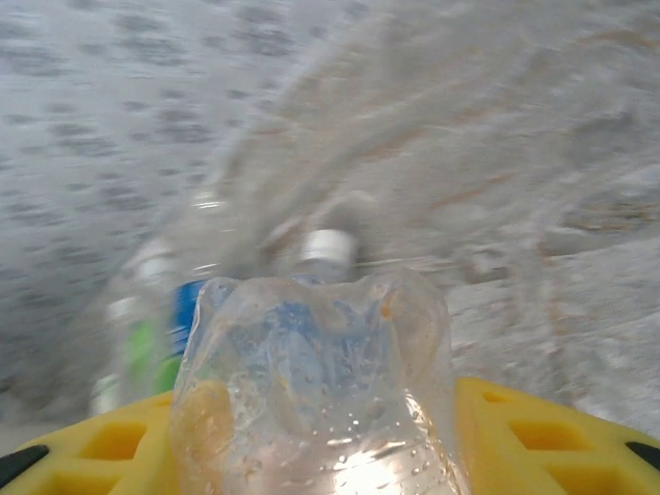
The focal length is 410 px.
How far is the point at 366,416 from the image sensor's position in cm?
7.3

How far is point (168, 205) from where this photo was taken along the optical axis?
45.9cm

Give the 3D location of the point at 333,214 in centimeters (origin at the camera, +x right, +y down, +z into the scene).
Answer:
(0.2, -2.3, 28.8)

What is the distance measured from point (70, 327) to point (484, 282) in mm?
555

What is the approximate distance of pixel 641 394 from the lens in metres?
0.16

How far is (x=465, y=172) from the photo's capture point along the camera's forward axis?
23.1 cm

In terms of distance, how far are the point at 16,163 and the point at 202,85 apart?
17.9 cm

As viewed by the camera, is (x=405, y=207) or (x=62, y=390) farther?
(x=62, y=390)

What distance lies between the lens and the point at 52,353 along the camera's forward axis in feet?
1.87

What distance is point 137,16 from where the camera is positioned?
28.6 cm

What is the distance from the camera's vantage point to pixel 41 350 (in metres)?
0.60

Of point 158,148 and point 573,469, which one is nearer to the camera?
point 573,469

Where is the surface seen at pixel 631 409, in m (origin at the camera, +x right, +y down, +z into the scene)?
(0.124, 0.067, 0.165)

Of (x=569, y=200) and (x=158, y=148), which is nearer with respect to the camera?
(x=569, y=200)

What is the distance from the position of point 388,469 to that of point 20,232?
1.614 feet

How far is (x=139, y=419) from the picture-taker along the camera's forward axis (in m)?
0.07

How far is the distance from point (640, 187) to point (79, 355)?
0.59m

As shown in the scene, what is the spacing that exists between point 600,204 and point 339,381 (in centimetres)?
17.1

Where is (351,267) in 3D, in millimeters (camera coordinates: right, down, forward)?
(14, 13, 259)

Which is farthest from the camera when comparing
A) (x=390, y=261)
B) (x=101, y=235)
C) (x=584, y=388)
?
(x=101, y=235)

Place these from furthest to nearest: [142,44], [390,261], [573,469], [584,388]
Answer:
[142,44] → [390,261] → [584,388] → [573,469]

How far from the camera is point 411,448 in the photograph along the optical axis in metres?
0.07
